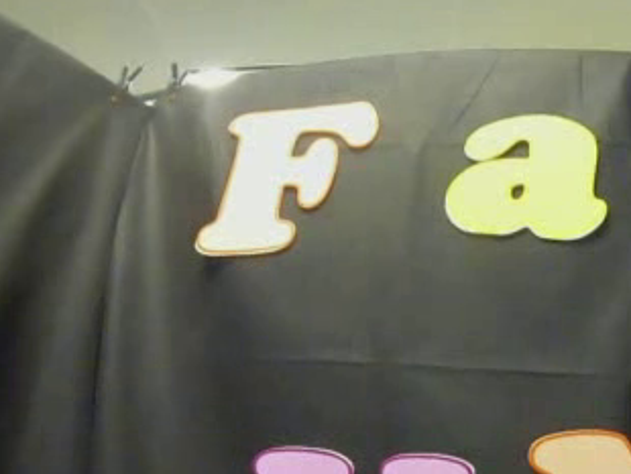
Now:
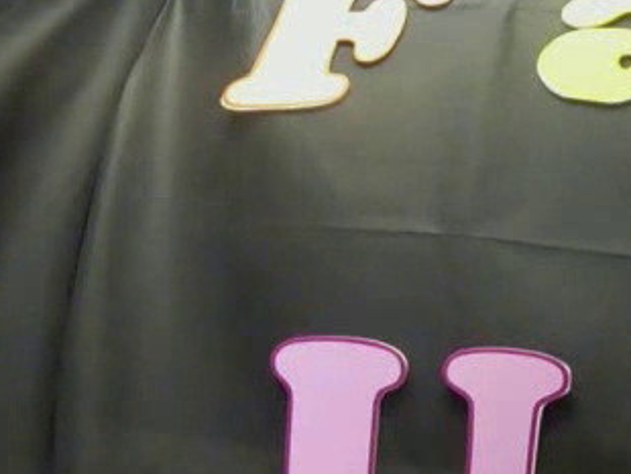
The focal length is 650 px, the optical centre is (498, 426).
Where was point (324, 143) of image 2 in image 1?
[279, 284]
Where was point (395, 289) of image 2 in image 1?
[341, 409]
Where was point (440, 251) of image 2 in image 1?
[372, 374]
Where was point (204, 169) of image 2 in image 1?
[188, 304]
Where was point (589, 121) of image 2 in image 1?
[487, 251]
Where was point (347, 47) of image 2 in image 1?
[291, 192]
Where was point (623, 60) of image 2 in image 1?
[515, 190]
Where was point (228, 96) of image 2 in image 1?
[201, 241]
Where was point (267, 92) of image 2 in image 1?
[231, 238]
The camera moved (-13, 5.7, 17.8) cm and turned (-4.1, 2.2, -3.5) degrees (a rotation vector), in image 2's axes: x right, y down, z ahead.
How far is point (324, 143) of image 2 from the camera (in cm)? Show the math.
In image 1: (279, 284)
Lens distortion: too large to triangulate
Depth ≈ 65.9 cm
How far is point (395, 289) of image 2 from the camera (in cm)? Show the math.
In image 1: (341, 409)
Lens distortion: too large to triangulate
Depth ≈ 64.3 cm
